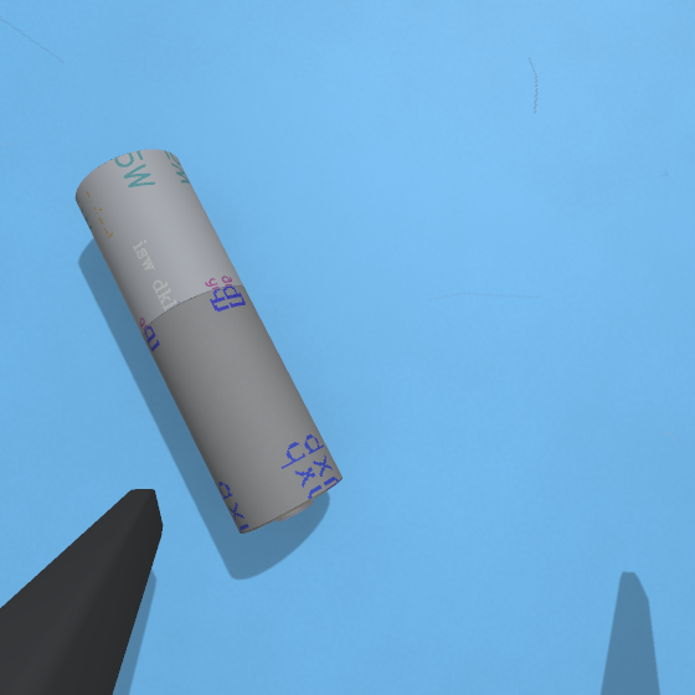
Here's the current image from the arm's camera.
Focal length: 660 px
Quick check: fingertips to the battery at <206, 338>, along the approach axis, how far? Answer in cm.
1.8 centimeters
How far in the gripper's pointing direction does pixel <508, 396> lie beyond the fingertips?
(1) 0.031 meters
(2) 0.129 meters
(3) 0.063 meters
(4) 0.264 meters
1
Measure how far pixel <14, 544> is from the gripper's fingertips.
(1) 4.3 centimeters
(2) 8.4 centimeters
2
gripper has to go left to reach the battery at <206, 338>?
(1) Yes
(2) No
1
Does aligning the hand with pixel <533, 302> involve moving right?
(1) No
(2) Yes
2
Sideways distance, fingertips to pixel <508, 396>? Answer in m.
0.017 meters to the right
